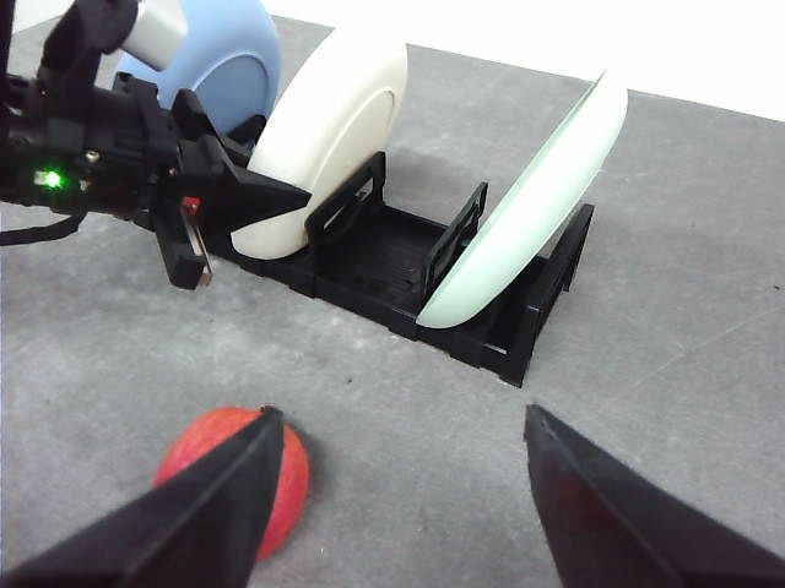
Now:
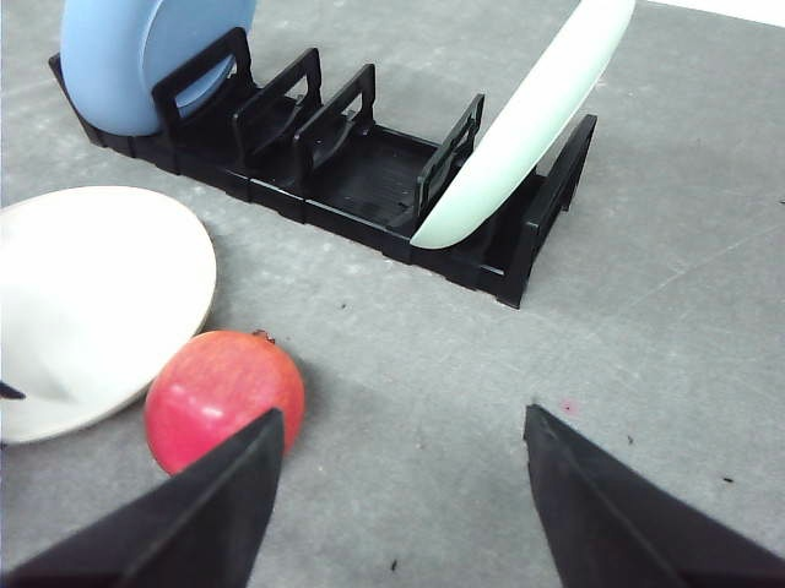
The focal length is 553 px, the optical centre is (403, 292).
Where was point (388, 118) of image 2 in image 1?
[397, 198]
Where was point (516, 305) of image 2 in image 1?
[519, 384]
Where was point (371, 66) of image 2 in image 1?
[381, 154]
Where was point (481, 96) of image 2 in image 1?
[485, 184]
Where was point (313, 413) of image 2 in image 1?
[316, 491]
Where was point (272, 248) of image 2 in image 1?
[282, 321]
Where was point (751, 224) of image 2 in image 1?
[746, 309]
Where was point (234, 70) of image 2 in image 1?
hidden
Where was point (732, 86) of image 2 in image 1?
[725, 174]
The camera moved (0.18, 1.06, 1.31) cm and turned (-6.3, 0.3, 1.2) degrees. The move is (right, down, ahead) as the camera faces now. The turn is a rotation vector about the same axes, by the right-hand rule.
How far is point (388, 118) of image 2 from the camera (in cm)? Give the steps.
Match in image 1: (397, 198)
Lens distortion: small
Without the rotation = (397, 198) rotated by (6.3, -0.3, -1.2) degrees = (391, 134)
Parallax in y = 134 − 118 = 16 px
Pixels from centre = 134 − 292 = -158 px
Depth = (focal length × move down − pixels from centre × move ahead) ÷ parallax = (553 × 1.06 − (-158) × 1.31) ÷ 16 = (586.18 − (-206.98)) ÷ 16 = 793.16 ÷ 16 = 49.6 cm
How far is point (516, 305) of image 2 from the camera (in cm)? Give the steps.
Match in image 1: (519, 384)
Lens distortion: small
Without the rotation = (519, 384) rotated by (6.3, -0.3, -1.2) degrees = (516, 320)
Parallax in y = 320 − 305 = 15 px
Pixels from centre = 320 − 292 = 28 px
Depth = (focal length × move down − pixels from centre × move ahead) ÷ parallax = (553 × 1.06 − 28 × 1.31) ÷ 15 = (586.18 − 36.68) ÷ 15 = 549.5 ÷ 15 = 36.6 cm
